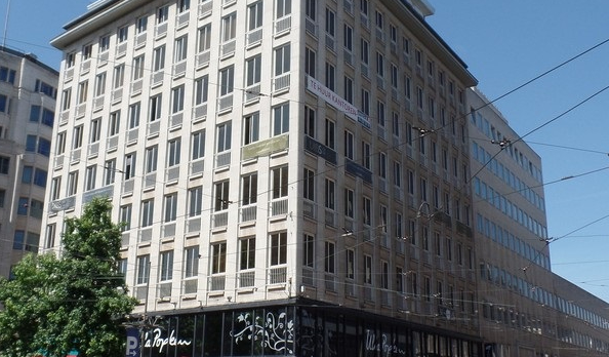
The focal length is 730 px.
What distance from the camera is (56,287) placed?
116 feet

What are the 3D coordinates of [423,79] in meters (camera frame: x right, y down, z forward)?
(8.67, -7.21, 52.84)

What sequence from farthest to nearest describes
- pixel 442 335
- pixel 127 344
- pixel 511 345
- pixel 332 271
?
pixel 511 345 > pixel 442 335 > pixel 332 271 > pixel 127 344

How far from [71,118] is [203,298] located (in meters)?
20.1

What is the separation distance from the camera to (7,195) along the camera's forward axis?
64092mm

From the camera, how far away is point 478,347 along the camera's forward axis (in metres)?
53.0

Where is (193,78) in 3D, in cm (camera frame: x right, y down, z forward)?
(-671, -603, 4351)

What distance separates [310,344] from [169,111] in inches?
688

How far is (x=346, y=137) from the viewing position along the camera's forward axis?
41164mm

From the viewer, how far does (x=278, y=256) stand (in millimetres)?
35962

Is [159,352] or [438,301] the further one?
[438,301]

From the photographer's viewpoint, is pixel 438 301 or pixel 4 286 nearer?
pixel 4 286

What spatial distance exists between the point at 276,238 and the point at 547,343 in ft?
146

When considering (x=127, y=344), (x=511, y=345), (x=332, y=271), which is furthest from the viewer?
(x=511, y=345)

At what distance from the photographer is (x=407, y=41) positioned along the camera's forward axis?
169 feet

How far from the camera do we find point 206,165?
40701mm

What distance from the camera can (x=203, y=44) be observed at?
43.9 m

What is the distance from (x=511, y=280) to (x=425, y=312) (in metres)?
19.8

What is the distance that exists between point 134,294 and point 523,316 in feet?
122

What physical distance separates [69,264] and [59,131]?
19084 mm

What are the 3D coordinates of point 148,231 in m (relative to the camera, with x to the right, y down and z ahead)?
(-9.30, 3.13, 43.12)

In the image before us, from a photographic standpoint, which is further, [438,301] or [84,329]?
[438,301]

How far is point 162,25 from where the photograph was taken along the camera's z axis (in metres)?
47.1
